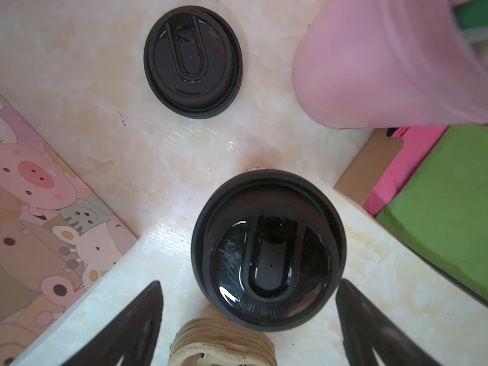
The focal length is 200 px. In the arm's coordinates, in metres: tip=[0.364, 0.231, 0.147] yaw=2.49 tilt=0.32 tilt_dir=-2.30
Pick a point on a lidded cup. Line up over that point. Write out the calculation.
Lidded cup: pixel (268, 250)
Going straight down, the gripper lands at: (248, 280)
Error right in the image ≈ 0.010 m
Error up in the image ≈ 0.015 m
Image right, in the arm's axes = (cos(yaw), sin(yaw)) = (cos(2.49), sin(2.49)) = (-0.795, 0.606)
Image up, in the arm's axes = (-sin(yaw), cos(yaw)) = (-0.606, -0.795)
Move = error right × image right + error up × image up = 0.010 × (-0.795, 0.606) + 0.015 × (-0.606, -0.795) = (-0.017, -0.006) m
Target = tip + move = (0.364, 0.231) + (-0.017, -0.006) = (0.347, 0.225) m
Length of the move = √((-0.017)² + (-0.006)²) = 0.018 m
Already lined up (within 0.02 m)? 0.018 < 0.02, so yes
